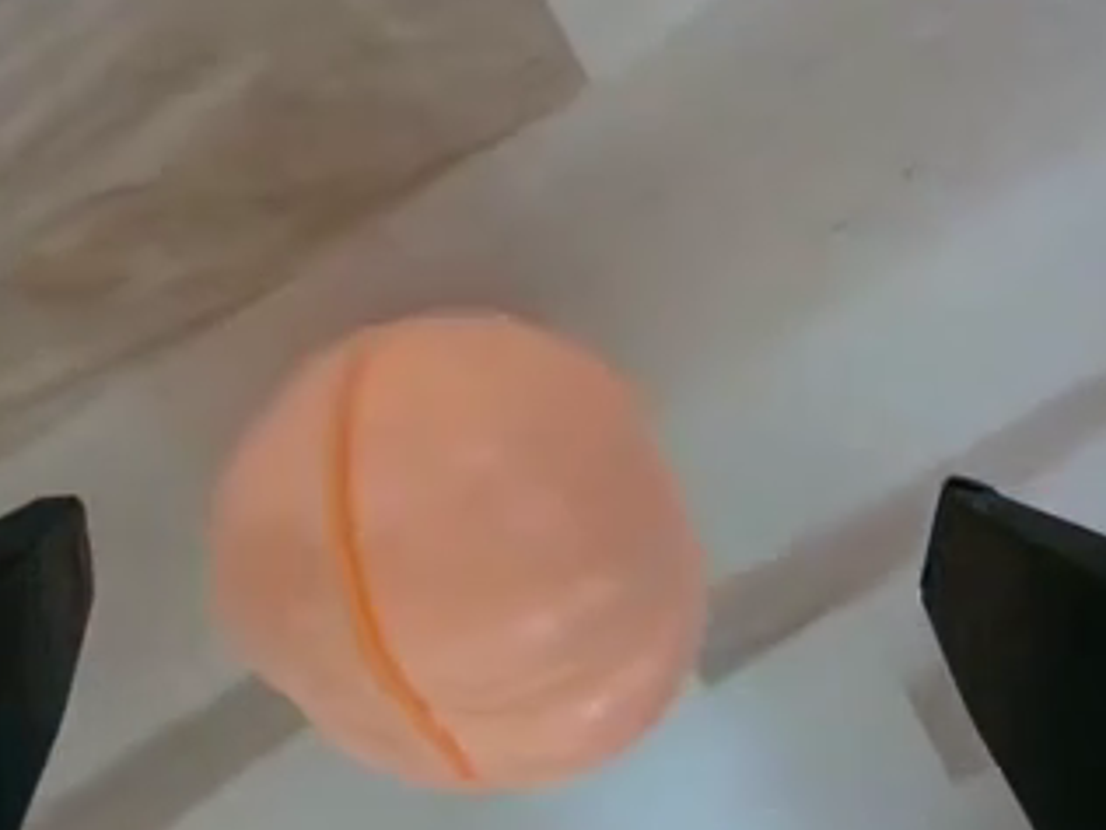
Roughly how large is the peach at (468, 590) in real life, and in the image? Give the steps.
Actual span ≈ 5.1 cm
Opposite edges: (350, 338), (556, 779)
Apparent span = √((556 - 350)² + (779 - 338)²) = 487 px
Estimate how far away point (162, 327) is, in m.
0.139
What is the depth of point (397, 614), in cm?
10.6
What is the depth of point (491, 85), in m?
0.138
